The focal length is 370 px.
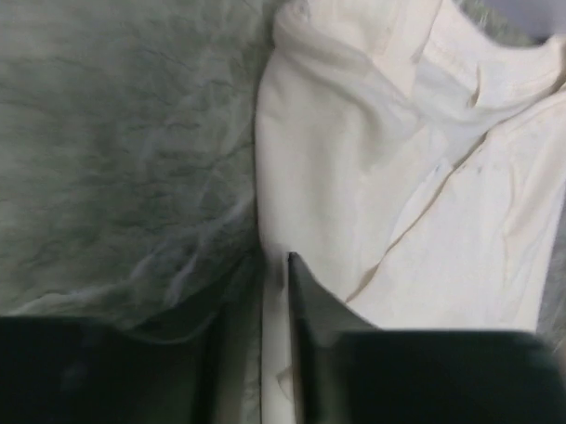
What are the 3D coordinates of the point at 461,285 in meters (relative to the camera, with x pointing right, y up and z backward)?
(0.113, -0.046, -0.227)

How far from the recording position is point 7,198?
10.3cm

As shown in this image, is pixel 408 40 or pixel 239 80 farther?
pixel 408 40

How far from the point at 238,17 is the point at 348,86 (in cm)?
4.5

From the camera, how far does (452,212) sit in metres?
0.204

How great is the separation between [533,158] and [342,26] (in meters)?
0.171

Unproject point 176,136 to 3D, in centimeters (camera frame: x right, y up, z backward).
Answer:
(-3.6, 2.5, -12.3)

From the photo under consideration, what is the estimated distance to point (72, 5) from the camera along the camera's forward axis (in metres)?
0.100

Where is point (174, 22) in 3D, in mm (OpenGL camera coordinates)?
(-34, 60, -115)

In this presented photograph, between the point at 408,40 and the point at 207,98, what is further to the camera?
the point at 408,40

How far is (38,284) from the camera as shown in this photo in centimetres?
11.2

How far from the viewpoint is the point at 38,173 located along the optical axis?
0.105 meters

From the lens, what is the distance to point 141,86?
0.114m

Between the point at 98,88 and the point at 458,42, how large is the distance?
6.28 inches

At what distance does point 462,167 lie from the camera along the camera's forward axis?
7.86 inches

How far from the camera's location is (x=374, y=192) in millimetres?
161

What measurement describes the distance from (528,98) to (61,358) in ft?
0.847

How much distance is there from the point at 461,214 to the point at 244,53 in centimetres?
15.3

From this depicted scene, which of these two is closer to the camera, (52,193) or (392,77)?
(52,193)

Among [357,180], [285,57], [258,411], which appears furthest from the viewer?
[258,411]

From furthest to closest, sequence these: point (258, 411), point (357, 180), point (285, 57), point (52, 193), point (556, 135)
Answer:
point (556, 135) → point (258, 411) → point (357, 180) → point (285, 57) → point (52, 193)

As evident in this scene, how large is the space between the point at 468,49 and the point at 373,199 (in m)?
0.092

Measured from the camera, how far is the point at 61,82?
103mm
